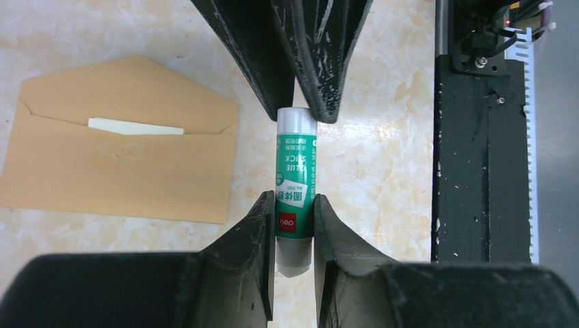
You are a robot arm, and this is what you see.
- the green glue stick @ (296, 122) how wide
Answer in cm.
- About 1.8 centimeters across.
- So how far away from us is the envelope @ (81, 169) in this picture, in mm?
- Depth: 296 millimeters.
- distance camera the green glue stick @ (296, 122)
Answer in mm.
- Close to 132 millimeters.
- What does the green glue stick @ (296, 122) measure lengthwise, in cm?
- I'd put the green glue stick @ (296, 122) at 7.8 centimeters.
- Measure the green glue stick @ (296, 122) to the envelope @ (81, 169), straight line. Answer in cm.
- Roughly 27.3 centimeters in a straight line.
